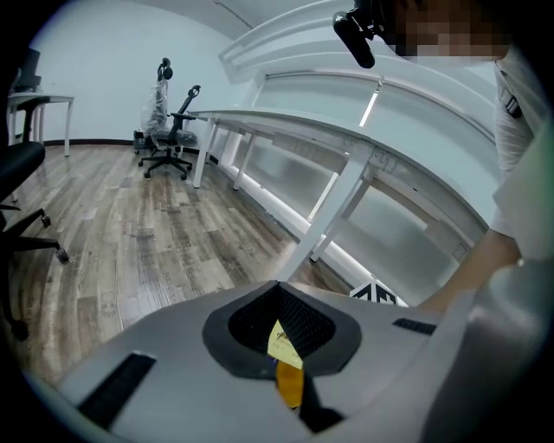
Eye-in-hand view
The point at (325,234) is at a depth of 1.20 m.
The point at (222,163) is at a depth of 2.10 m.
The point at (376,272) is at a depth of 0.94 m.
